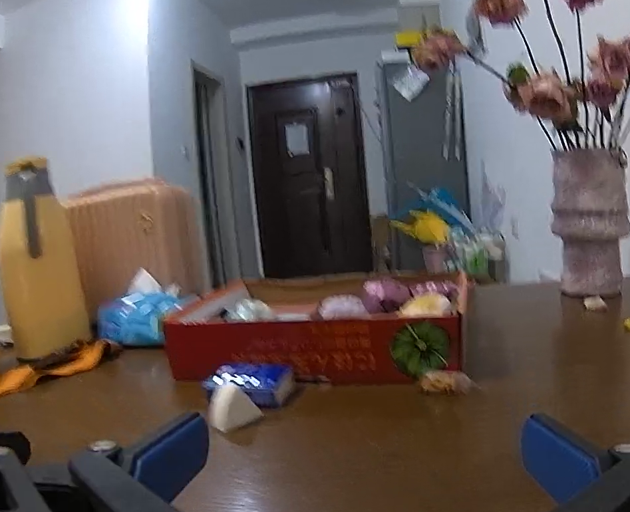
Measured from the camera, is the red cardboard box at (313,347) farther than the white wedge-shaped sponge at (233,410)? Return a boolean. True
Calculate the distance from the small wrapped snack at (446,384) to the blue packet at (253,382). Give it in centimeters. 17.8
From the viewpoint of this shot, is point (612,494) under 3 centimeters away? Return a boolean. False
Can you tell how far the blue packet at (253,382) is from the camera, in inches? 17.6
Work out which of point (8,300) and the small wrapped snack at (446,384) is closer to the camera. small wrapped snack at (446,384)
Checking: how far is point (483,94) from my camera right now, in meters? 2.404
